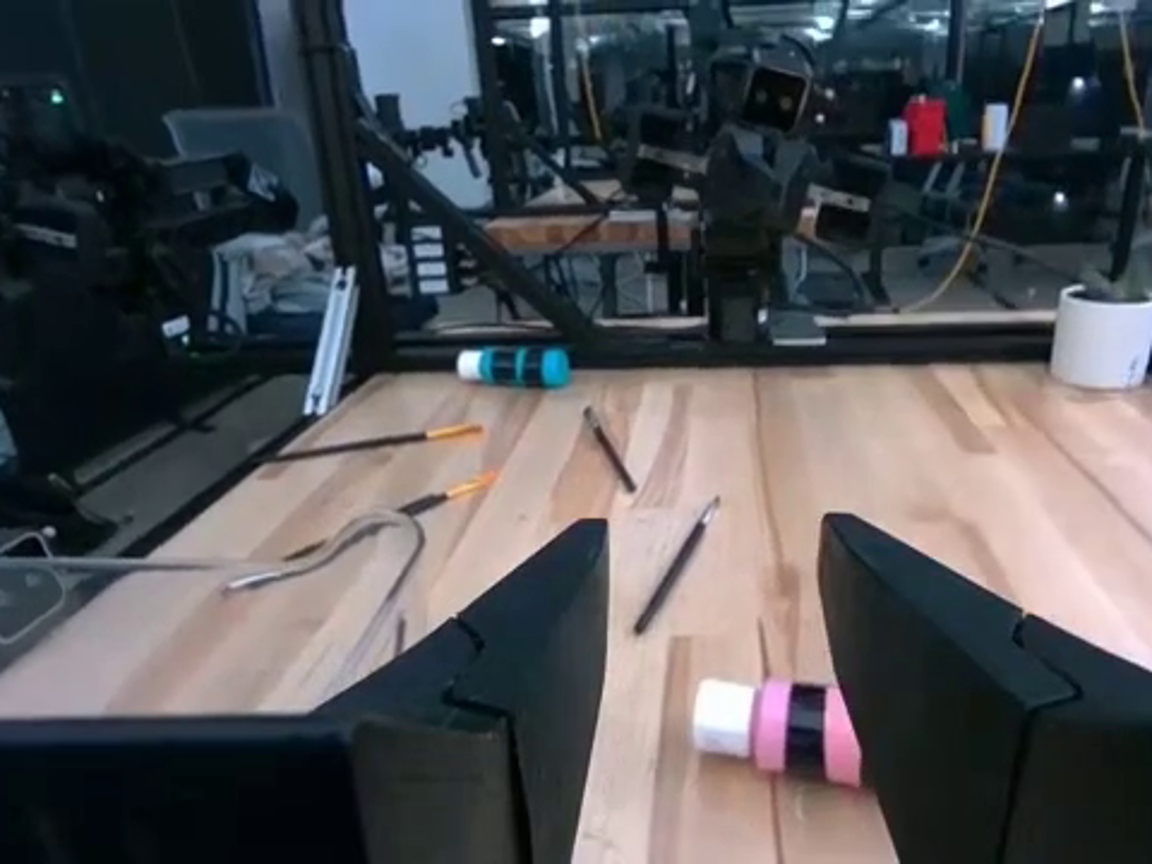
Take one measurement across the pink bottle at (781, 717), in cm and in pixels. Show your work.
Real span ~ 3.2 cm
Endpoints: (774, 770), (787, 680)
Span in pixels = sqrt((787 - 774)**2 + (770 - 680)**2) = 91 px
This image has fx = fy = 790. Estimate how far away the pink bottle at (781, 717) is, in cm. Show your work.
Distance from the camera = focal length * real span / span in pixels = 790 * 3.2 / 91 = 27.8 cm
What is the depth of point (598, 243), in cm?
174.1
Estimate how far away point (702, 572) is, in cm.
42.8
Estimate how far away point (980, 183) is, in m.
3.907
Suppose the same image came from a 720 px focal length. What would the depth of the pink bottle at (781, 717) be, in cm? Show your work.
Distance from the camera = focal length * real span / span in pixels = 720 * 3.2 / 91 = 25.3 cm
